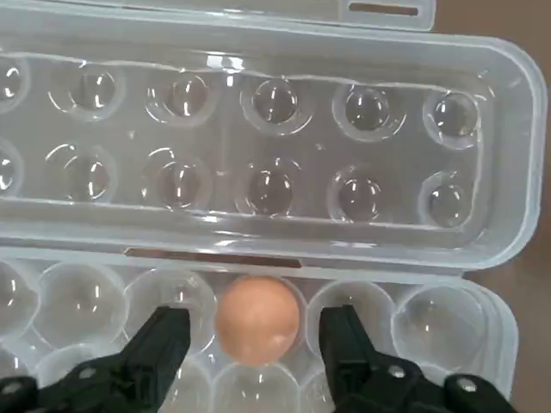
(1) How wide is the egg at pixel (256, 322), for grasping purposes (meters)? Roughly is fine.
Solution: 0.04 m.
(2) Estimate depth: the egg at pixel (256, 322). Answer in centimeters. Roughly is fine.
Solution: 15 cm.
